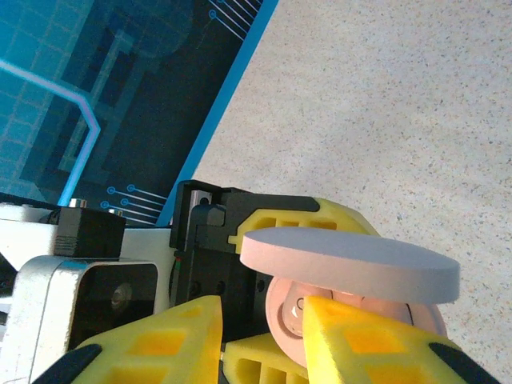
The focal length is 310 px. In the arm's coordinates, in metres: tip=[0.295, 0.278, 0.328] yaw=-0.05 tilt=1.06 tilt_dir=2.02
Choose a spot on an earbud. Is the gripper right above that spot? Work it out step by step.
Earbud: pixel (294, 302)
Going straight down, the gripper lands at: (283, 312)
Gap right in the image ~ 0.005 m
Gap up in the image ~ 0.002 m
Image right, in the arm's axes = (cos(yaw), sin(yaw)) = (cos(-0.05), sin(-0.05)) = (0.999, -0.050)
Image up, in the arm's axes = (-sin(yaw), cos(yaw)) = (0.050, 0.999)
Move = gap right * image right + gap up * image up = 0.005 * (0.999, -0.050) + 0.002 * (0.050, 0.999) = (0.005, 0.002) m
New position = tip + move = (0.295, 0.278) + (0.005, 0.002) = (0.300, 0.280) m
Length of the move = sqrt(0.005**2 + 0.002**2) = 0.005 m
Lined up (within 0.02 m)? 0.005 < 0.02, so yes
